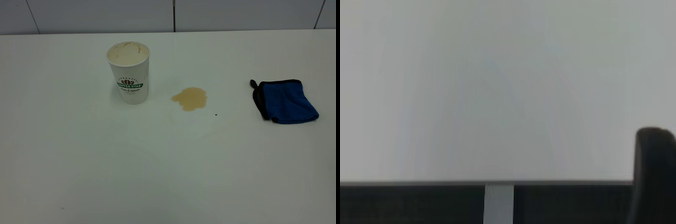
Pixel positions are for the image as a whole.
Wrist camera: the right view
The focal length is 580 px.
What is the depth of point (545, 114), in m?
0.48
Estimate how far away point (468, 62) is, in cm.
50.8
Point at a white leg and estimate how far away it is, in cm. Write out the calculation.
Position in the image: (497, 220)
Opposite edges: (484, 220), (513, 221)
Span in pixels = sqrt((513 - 484)**2 + (221 - 220)**2) = 29 px
Physical span ~ 6.4 cm
Distance from the camera = focal length * physical span / span in pixels = 580 * 6.4 / 29 = 128.0 cm
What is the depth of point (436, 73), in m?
0.50
